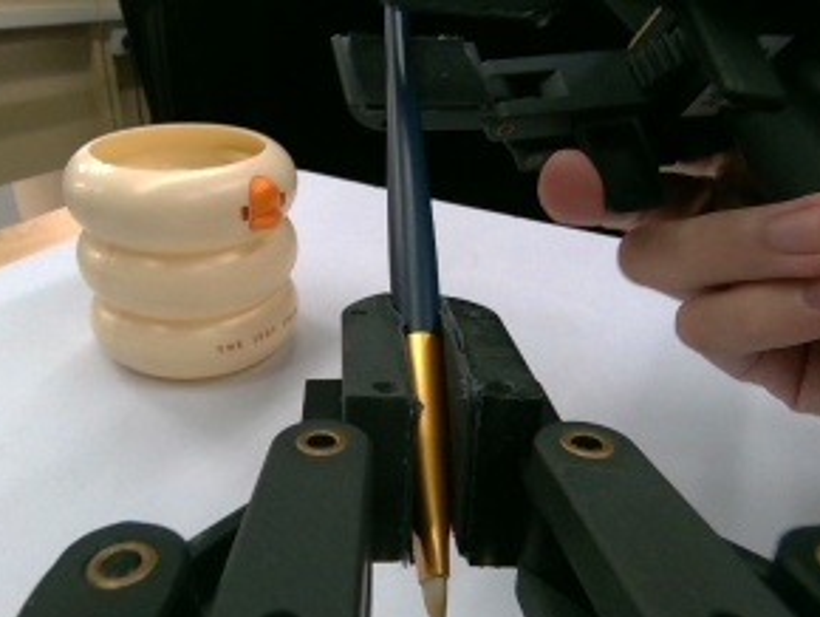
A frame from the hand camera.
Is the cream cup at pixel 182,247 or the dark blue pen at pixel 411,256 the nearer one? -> The nearer one is the dark blue pen.
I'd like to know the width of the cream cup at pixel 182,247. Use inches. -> The cream cup at pixel 182,247: about 4 in.
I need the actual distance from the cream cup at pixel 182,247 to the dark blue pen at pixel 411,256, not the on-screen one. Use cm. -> 16 cm
